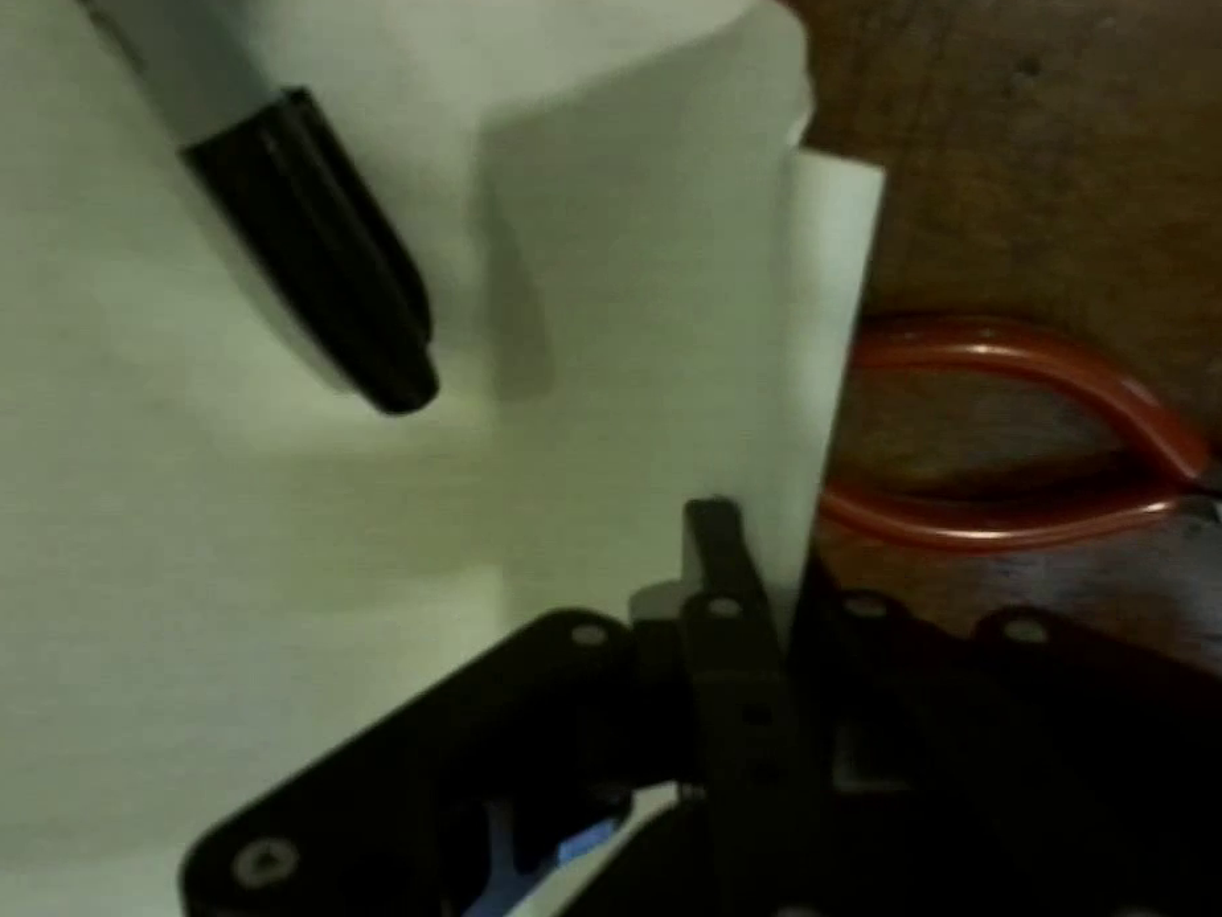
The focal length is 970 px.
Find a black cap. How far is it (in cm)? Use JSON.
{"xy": [315, 248], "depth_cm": 13.2}
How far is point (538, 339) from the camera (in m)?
0.163
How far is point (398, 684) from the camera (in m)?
0.206
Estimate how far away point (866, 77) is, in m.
0.142
